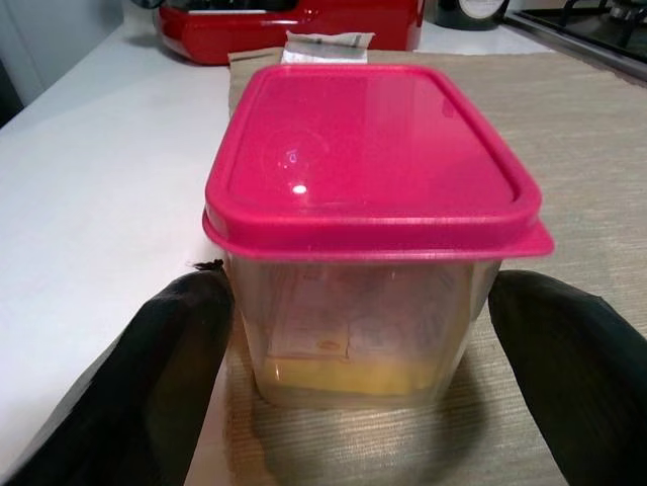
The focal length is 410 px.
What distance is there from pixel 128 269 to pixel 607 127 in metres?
0.302

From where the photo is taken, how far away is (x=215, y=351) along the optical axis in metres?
0.092

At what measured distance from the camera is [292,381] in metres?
0.108

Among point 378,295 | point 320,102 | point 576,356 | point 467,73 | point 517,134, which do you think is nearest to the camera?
point 576,356

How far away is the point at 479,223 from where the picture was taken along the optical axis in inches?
2.82

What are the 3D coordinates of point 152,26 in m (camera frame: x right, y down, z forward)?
(-0.207, -0.256, 0.475)

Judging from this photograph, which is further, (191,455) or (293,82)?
(293,82)

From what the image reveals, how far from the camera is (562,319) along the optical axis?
7.2 centimetres

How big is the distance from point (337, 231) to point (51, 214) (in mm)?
180

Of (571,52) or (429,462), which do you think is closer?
(429,462)

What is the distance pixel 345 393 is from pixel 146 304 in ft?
0.193

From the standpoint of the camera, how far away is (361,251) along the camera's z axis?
0.074 metres

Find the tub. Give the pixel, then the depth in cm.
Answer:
(374, 233), 7.2 cm

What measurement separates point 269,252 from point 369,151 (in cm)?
4.0

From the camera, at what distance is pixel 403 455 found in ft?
0.361

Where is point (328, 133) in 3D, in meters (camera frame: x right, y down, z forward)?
(0.000, -0.029, 0.104)

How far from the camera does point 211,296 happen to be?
0.297 ft

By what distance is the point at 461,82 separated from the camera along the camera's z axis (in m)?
0.338
